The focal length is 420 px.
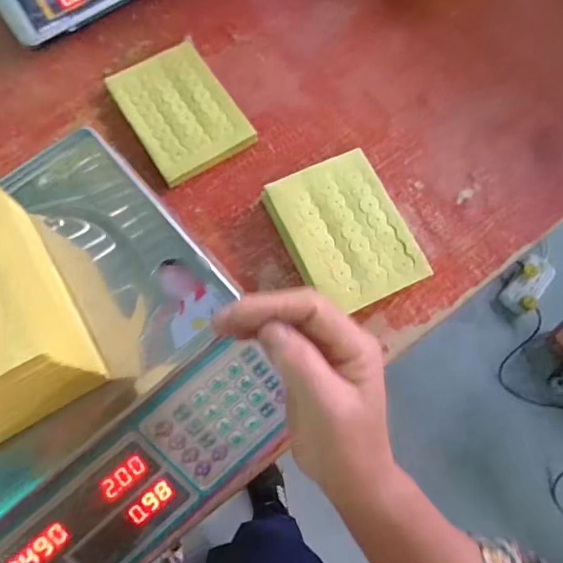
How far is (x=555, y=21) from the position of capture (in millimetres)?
524

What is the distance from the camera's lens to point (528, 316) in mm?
1320

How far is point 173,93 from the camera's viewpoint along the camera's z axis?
1.626 ft

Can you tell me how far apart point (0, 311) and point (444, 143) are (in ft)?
1.532

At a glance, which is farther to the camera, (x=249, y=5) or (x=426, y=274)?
(x=249, y=5)

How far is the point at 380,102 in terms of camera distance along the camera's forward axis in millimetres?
517

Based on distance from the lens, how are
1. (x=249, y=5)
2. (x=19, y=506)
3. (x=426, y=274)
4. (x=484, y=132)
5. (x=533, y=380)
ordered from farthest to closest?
(x=533, y=380)
(x=249, y=5)
(x=484, y=132)
(x=426, y=274)
(x=19, y=506)

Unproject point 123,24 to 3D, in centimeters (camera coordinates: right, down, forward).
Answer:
(-19.8, -32.2, 52.9)

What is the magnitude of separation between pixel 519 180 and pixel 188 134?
0.390 meters

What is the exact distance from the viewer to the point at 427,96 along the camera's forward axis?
20.20 inches

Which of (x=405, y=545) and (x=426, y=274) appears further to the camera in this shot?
(x=426, y=274)

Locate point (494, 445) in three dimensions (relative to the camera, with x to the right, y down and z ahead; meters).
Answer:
(0.665, 0.511, 1.316)

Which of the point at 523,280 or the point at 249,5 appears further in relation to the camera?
the point at 523,280

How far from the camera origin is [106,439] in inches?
12.84

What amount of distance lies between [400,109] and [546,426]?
117.9cm

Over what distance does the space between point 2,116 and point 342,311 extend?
0.462m

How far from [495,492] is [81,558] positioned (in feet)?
4.375

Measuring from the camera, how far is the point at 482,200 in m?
0.480

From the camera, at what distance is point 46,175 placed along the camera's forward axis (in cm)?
35.4

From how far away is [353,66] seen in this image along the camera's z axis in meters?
0.534

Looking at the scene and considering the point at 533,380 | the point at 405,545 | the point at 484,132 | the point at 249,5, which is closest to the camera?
the point at 405,545

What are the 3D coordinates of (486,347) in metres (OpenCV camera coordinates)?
(0.655, 0.211, 1.349)

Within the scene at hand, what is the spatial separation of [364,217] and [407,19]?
11.81 inches
